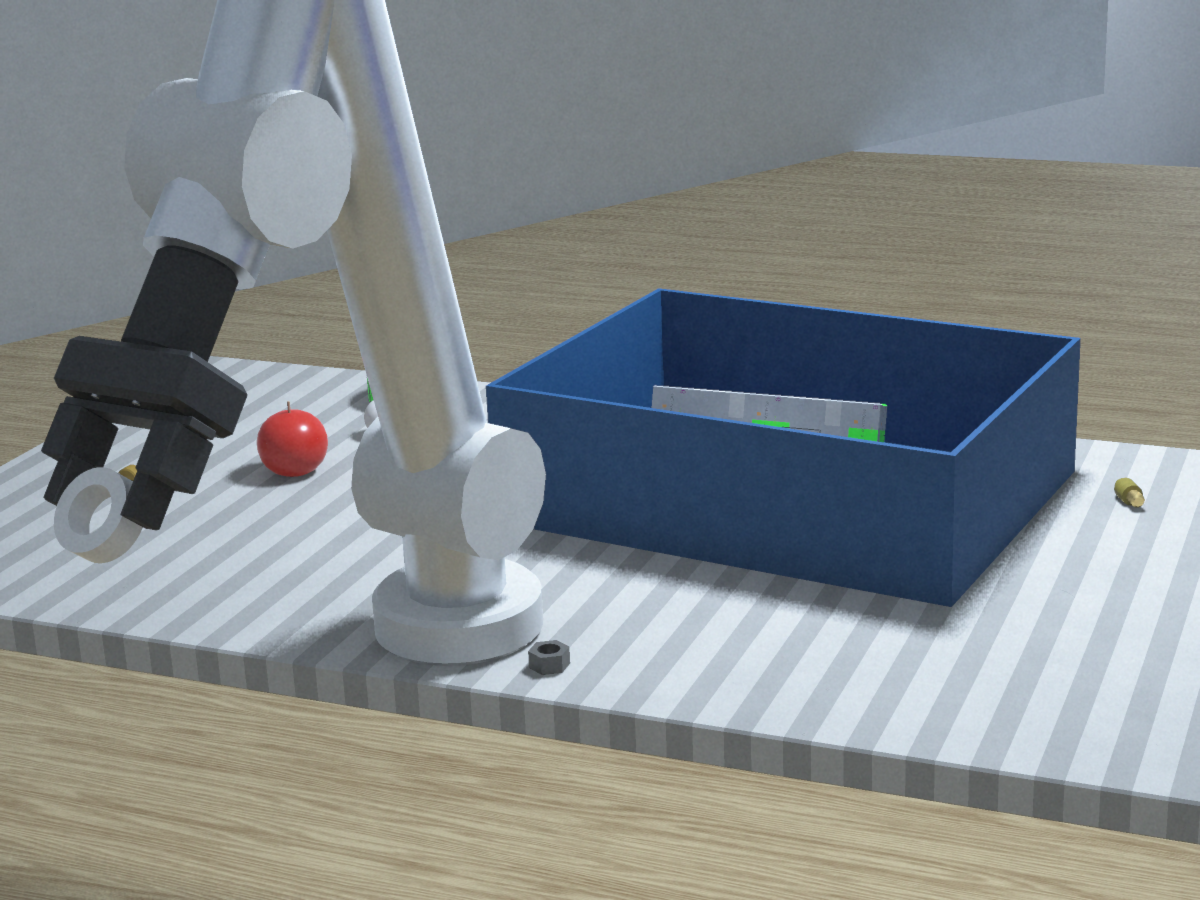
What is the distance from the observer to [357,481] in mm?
1465

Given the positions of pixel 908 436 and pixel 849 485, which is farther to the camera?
pixel 908 436

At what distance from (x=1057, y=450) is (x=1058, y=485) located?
35 millimetres

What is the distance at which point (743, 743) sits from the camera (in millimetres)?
1358

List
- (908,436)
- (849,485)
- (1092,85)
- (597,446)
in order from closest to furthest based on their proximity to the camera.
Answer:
(849,485)
(597,446)
(908,436)
(1092,85)

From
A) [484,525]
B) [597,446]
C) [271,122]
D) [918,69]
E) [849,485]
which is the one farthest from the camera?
[918,69]

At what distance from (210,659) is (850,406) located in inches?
20.94

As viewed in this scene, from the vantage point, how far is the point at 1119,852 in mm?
2556

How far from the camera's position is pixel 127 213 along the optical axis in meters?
4.86

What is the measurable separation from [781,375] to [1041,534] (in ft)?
1.07

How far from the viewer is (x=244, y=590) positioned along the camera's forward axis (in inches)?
62.97

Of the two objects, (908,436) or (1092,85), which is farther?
(1092,85)

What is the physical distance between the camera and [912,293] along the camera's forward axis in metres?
4.84

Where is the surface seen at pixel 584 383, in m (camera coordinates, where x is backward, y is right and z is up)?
(-1.800, -0.014, 0.058)

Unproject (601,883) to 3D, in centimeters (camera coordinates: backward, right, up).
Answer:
(-253.7, 0.2, -53.5)

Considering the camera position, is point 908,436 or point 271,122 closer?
point 271,122

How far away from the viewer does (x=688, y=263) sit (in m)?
5.17

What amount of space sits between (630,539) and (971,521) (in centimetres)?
27.7

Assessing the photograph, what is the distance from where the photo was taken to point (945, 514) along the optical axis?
1497mm

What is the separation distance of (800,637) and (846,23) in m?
4.89

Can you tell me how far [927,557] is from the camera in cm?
151.6

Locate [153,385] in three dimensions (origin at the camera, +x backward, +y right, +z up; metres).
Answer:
(-1.192, -0.259, 0.037)

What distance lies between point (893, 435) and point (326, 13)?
76.6cm
